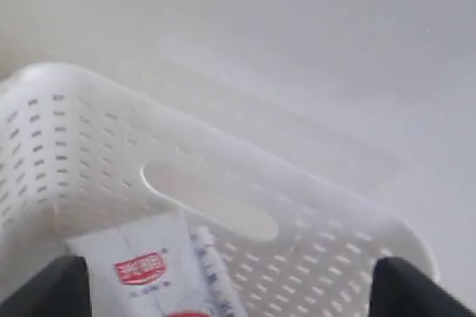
Determine the axial distance between the fingertips and the white basket near (52, 153). [centimeters] Tell me briefly. I'd say 9.2 centimetres.
Looking at the image, is the white basket near (52, 153) situated on the gripper's left or right? Tell me briefly. The answer is left.
